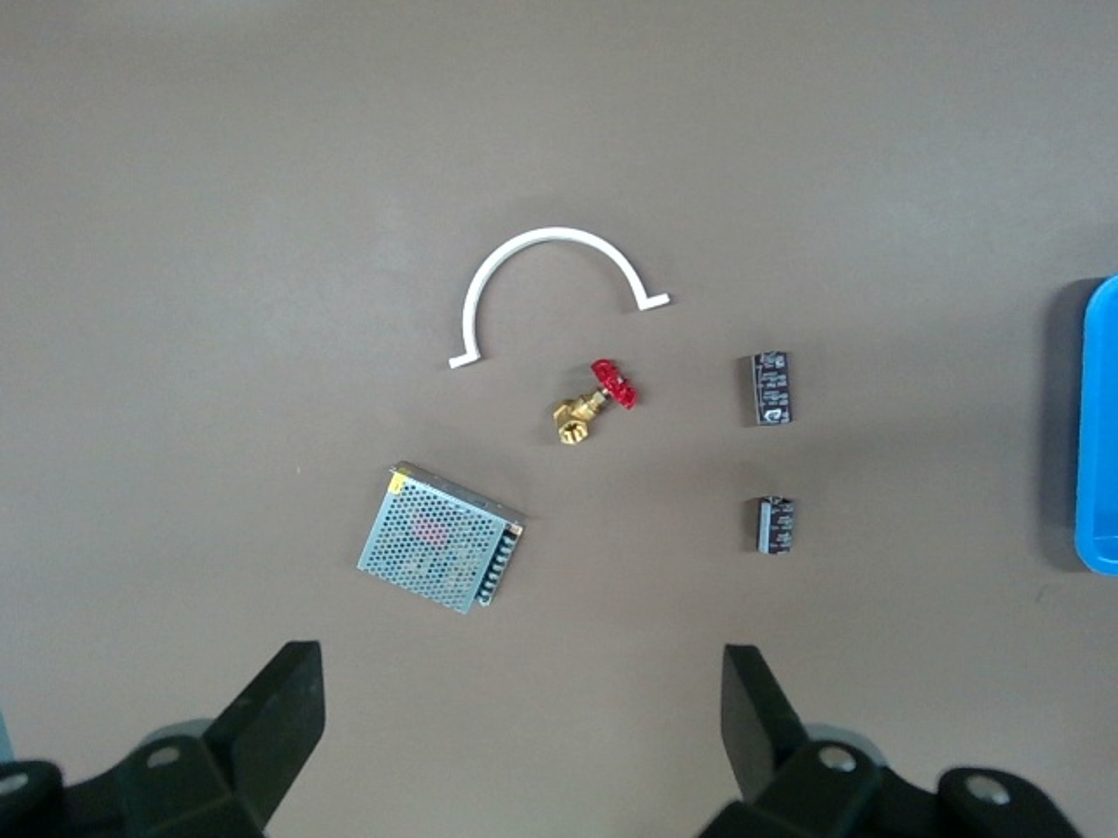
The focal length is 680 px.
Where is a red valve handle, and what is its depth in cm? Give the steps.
Pixel: (615, 384)
Endpoints: (597, 362), (633, 404)
Size in pixels = √((633 - 597)² + (404 - 362)²) = 55 px
True size ≈ 4.8 cm
Distance from the camera = focal length × true size / size in pixels = 680 × 4.8 / 55 = 59.3 cm
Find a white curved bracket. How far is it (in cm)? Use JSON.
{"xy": [552, 234], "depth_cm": 58.2}
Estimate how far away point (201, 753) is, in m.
0.11
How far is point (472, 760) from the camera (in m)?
0.68
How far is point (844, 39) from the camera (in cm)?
56.2
